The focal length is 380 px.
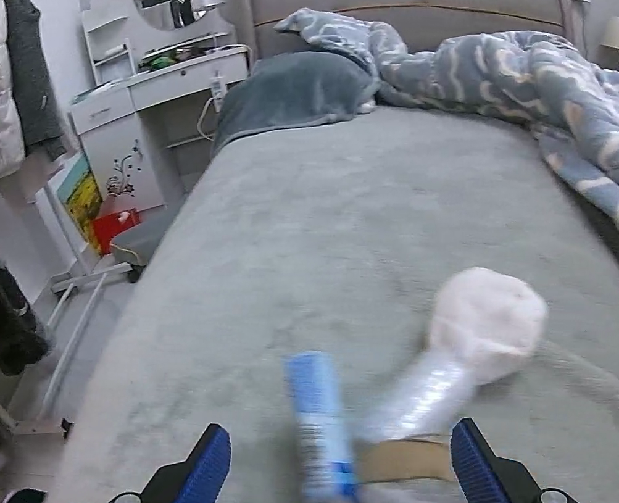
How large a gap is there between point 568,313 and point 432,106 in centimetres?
75.6

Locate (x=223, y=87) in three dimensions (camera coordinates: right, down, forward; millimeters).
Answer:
(-339, -650, 1365)

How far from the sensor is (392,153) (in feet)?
1.87

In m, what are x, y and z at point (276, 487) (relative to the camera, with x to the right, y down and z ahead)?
(-0.019, 0.115, 0.161)

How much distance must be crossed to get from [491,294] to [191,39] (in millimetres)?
1772

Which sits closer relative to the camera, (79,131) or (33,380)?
(33,380)

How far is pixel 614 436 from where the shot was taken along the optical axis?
0.14 metres

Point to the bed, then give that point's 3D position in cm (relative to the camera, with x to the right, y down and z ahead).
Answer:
(341, 217), at (3.3, -3.6, 39.8)

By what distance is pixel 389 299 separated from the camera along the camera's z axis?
27.4 cm

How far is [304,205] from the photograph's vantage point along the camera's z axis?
1.442ft

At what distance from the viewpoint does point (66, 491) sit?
0.570 feet

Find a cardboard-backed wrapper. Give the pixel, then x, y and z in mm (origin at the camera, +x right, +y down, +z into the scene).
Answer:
(412, 465), at (38, 78, 121)

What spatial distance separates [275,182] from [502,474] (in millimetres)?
487

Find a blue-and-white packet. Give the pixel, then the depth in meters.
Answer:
(323,440), 0.124 meters

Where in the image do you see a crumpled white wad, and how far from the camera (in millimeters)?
(489, 319), 188 millimeters

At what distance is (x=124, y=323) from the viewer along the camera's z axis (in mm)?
325

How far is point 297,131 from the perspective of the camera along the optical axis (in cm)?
78.2

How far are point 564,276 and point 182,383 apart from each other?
0.31 meters

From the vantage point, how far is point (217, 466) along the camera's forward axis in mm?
94

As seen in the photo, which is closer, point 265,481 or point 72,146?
point 265,481

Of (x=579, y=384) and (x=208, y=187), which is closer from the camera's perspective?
(x=579, y=384)
